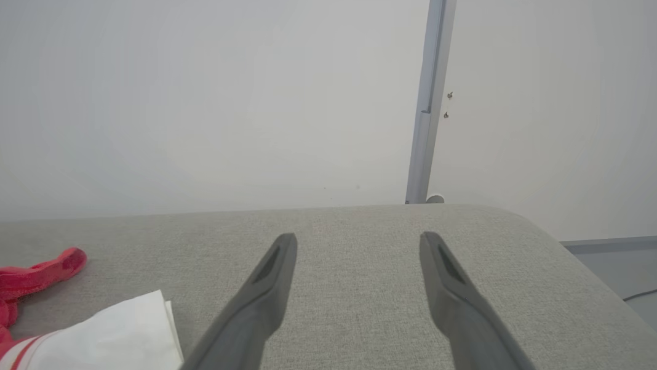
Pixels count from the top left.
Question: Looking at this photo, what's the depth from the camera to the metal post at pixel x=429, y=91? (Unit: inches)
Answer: 22.9 in.

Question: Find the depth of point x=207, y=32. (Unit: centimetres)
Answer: 45.3 cm.

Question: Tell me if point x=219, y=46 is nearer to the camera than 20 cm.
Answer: No.

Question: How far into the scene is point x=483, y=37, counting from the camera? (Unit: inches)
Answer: 21.2 in.

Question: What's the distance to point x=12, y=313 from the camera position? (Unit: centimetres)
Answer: 24.6 cm.

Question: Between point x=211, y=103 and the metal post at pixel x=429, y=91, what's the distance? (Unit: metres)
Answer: 0.394 m.

